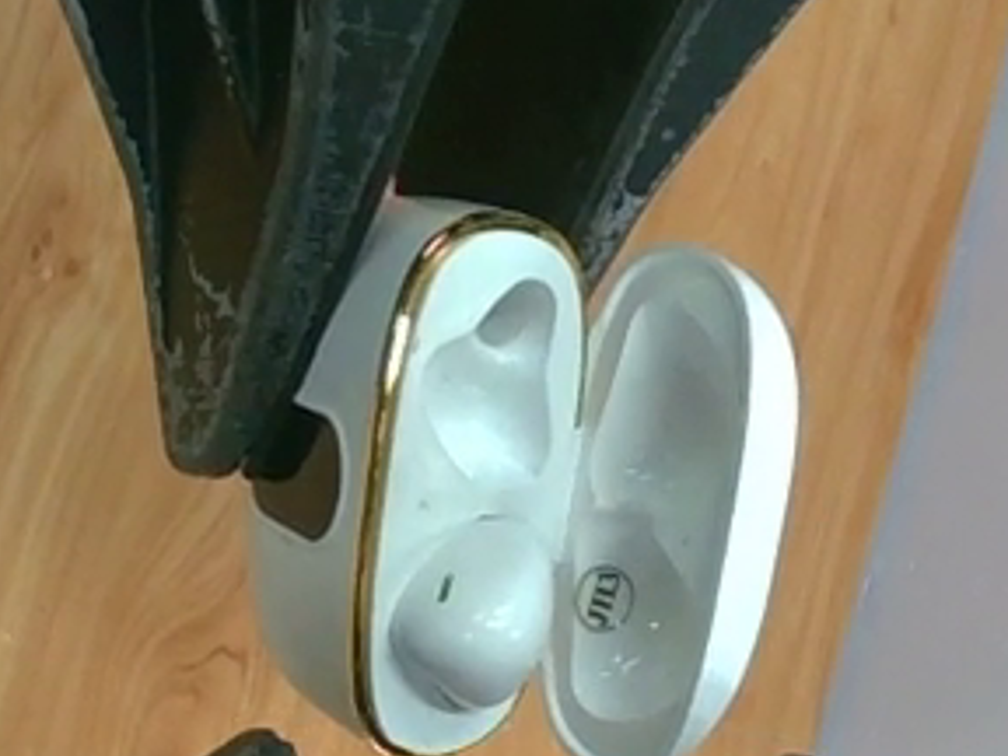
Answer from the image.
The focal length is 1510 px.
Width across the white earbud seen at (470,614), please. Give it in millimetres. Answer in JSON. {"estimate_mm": 14}
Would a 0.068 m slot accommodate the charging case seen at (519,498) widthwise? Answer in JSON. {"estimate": true}
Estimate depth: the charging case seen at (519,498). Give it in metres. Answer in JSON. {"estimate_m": 0.142}
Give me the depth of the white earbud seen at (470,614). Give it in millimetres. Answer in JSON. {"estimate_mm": 137}
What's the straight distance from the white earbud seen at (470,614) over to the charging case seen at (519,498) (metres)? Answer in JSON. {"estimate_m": 0.013}
